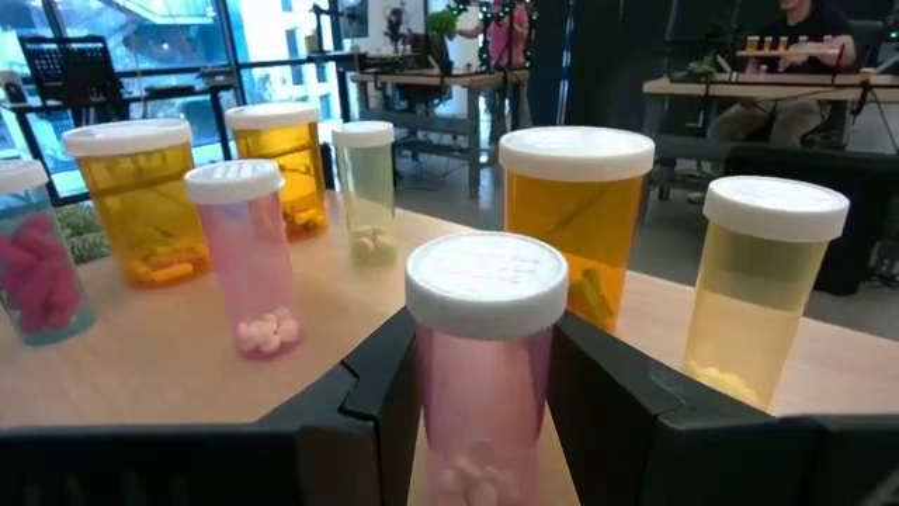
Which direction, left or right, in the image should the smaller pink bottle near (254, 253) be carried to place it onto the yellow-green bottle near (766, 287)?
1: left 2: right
2: right
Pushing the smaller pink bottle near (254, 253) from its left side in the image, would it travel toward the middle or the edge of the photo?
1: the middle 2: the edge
1: the middle
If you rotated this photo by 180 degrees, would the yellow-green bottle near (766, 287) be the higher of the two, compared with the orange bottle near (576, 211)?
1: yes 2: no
1: yes
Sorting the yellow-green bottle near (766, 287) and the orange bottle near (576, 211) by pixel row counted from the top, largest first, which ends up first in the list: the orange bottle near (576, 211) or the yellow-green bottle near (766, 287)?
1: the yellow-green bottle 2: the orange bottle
1: the yellow-green bottle
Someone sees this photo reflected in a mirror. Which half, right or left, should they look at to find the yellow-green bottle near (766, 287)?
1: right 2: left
2: left
